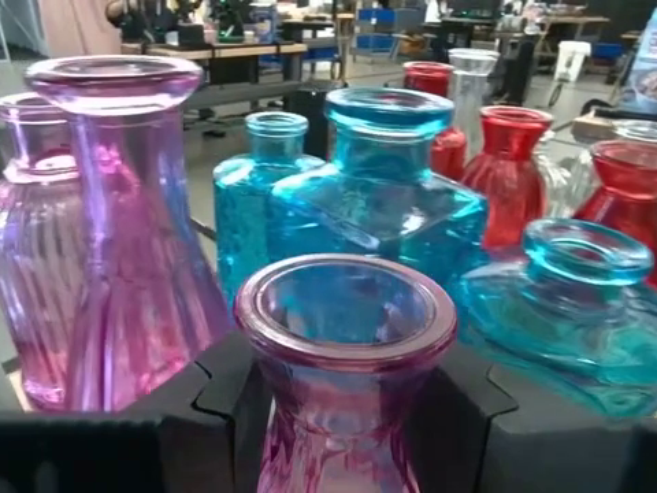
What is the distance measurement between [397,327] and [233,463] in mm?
44

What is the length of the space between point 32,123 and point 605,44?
19.654ft

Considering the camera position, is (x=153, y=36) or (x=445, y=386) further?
(x=153, y=36)

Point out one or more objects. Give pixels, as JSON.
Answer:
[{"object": "small pink vase", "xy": [345, 343]}]

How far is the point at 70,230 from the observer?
0.480ft

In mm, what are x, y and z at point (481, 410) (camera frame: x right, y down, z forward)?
(21, 23, 64)

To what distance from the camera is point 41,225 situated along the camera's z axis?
0.143 meters

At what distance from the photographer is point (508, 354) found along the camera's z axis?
0.443ft

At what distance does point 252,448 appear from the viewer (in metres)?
0.076

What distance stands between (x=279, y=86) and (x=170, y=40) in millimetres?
860

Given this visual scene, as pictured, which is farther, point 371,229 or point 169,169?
point 371,229

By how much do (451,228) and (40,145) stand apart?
14.4 centimetres

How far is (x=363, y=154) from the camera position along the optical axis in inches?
6.08

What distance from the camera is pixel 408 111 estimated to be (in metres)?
0.147

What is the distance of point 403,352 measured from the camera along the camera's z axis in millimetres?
72

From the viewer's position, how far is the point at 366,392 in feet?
0.242

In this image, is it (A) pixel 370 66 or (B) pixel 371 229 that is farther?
(A) pixel 370 66

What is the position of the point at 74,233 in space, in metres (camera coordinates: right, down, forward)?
(-0.088, -0.005, 0.147)
